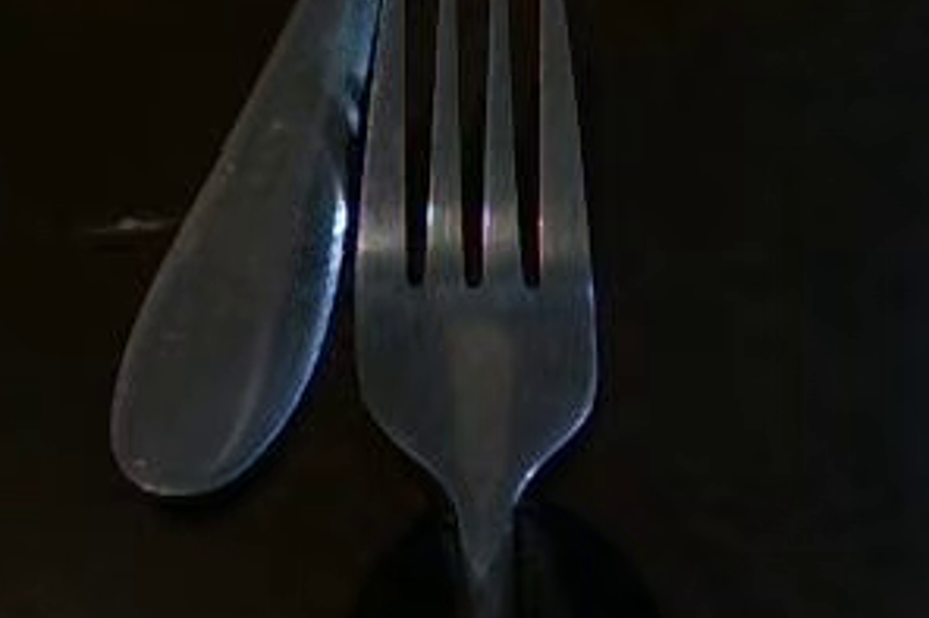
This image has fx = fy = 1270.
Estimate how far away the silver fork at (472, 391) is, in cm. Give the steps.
True size ≈ 2.1 cm
Endpoints: (364, 395), (593, 388)
Size in the image = sqrt((593 - 364)^2 + (395 - 388)^2) = 229 px
Depth = focal length * true size / size in the image = 1270 * 2.1 / 229 = 11.6 cm
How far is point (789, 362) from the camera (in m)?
0.117
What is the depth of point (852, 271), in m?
0.117
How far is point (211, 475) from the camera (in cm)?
11.4
